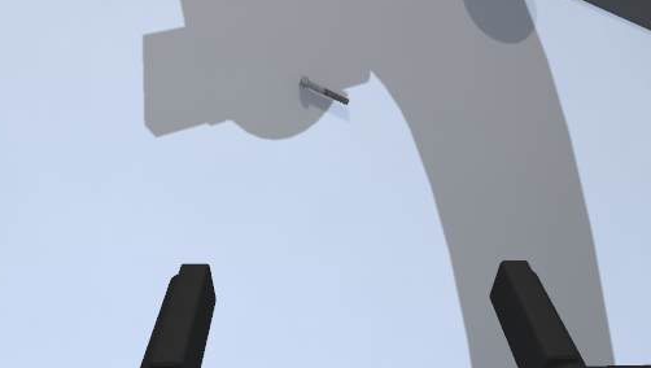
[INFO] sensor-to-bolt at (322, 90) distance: 18 cm
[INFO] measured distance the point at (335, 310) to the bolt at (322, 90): 9 cm
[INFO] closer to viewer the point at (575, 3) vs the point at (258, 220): The point at (258, 220)
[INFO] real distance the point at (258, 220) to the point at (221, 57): 7 cm
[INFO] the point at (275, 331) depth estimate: 17 cm
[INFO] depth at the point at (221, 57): 18 cm
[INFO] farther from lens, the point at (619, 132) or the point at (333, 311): The point at (619, 132)
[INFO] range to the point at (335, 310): 17 cm
